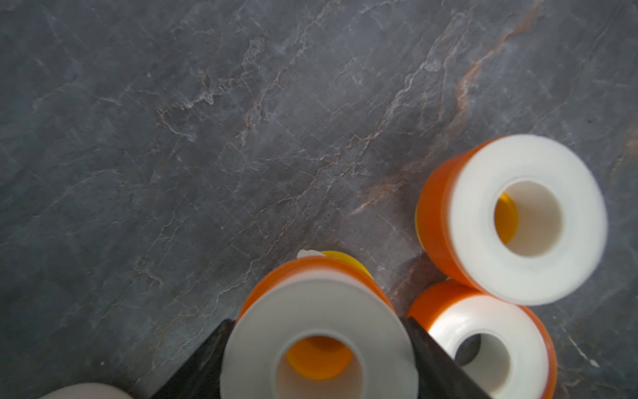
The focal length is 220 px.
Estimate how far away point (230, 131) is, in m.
0.141
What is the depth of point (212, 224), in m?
0.140
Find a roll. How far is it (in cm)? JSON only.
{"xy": [510, 218], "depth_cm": 12.0}
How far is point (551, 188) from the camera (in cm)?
9.7
